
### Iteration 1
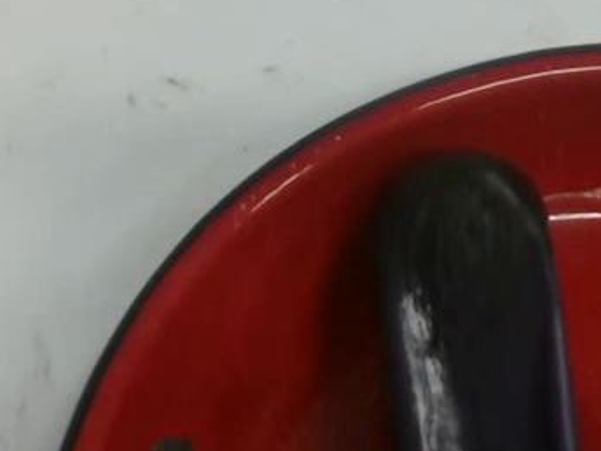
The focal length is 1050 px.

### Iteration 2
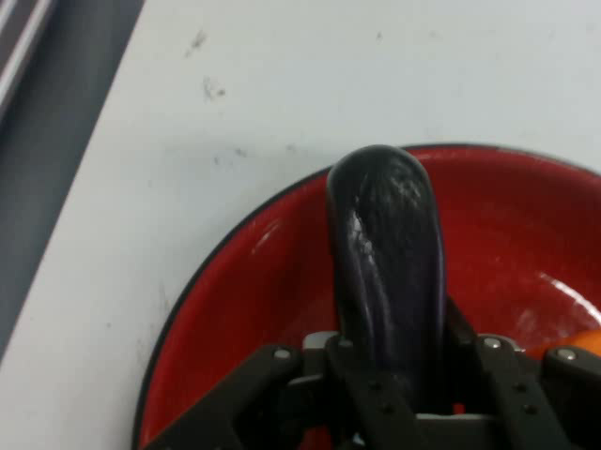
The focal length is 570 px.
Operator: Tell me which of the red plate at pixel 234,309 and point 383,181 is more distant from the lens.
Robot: The red plate at pixel 234,309
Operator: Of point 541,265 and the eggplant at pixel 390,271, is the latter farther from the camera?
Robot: No
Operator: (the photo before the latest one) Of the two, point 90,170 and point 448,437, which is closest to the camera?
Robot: Point 448,437
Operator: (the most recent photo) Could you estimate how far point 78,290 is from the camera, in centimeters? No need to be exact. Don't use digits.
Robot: Twenty-seven centimetres
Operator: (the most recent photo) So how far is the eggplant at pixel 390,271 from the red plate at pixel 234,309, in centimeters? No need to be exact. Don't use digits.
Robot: Ten centimetres
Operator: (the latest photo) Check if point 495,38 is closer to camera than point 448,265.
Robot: No
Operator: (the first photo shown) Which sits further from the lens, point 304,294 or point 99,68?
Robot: Point 99,68
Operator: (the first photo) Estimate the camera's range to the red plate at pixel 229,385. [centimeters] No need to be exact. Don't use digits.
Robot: Twenty-three centimetres
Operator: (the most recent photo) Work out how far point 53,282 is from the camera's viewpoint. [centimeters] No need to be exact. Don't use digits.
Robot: Twenty-seven centimetres
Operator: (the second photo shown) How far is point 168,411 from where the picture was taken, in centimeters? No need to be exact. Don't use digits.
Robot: Twenty-two centimetres
